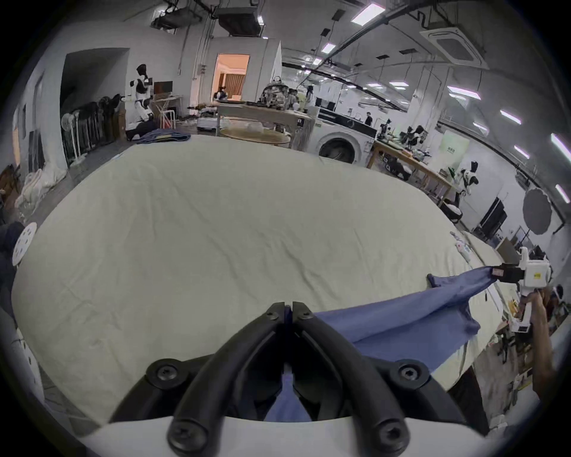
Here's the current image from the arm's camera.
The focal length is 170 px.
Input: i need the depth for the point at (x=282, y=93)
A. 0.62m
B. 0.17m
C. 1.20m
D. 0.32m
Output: C
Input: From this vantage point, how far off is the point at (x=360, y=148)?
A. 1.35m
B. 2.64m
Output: A
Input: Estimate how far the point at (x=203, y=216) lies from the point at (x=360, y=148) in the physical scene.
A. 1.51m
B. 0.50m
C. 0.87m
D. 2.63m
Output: A
